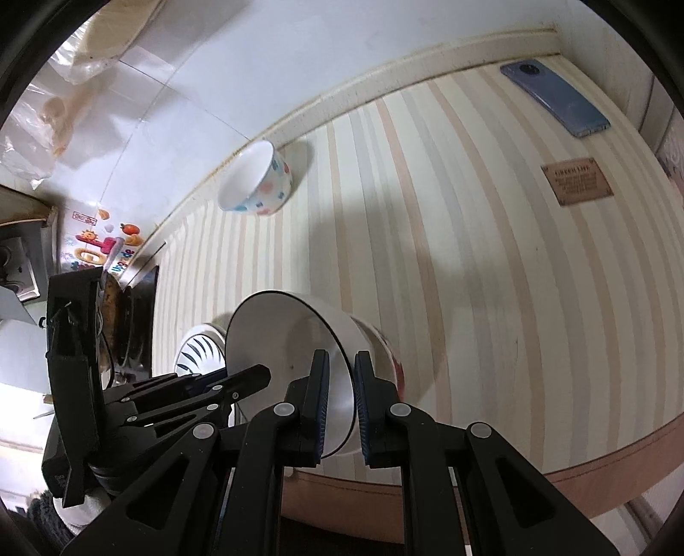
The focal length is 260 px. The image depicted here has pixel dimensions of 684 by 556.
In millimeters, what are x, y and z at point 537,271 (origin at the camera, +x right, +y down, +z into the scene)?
(167, -16, 179)

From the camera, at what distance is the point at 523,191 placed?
19.5 cm

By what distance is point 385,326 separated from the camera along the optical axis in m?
0.244

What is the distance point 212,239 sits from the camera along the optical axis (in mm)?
451

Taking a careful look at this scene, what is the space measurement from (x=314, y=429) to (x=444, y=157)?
281mm

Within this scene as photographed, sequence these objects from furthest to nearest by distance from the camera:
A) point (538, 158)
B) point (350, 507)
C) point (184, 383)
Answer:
point (350, 507), point (538, 158), point (184, 383)

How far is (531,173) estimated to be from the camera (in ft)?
0.629

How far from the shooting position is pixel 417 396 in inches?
8.41

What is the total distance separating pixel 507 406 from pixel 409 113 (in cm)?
34.6

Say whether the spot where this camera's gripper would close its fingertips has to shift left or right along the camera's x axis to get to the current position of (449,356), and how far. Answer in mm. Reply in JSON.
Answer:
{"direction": "right", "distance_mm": 91}

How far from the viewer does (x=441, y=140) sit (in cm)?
25.1

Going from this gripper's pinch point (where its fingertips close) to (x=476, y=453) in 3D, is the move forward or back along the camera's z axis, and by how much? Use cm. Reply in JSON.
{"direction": "back", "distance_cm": 7.6}

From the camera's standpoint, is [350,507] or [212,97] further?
[212,97]

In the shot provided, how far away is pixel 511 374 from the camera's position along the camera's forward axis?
175 millimetres

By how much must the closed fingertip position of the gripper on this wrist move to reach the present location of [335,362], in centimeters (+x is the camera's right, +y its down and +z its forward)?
(-0.4, 0.9, 3.6)

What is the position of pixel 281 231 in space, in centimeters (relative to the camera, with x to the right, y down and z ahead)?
(-7.9, -7.9, 34.8)

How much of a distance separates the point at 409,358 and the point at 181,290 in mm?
477

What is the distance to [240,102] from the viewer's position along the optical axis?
0.305m

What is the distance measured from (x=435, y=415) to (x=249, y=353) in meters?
0.161

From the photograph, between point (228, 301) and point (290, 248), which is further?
point (228, 301)

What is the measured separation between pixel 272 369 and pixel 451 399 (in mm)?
148

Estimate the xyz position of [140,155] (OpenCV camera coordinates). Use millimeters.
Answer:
(-370, -249, 337)

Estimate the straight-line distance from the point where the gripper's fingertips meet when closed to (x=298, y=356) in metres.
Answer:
0.059

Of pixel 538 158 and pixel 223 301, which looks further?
pixel 223 301

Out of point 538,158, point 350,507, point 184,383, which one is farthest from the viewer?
point 350,507

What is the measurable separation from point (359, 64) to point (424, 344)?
36.7 centimetres

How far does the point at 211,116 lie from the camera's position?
0.315 meters
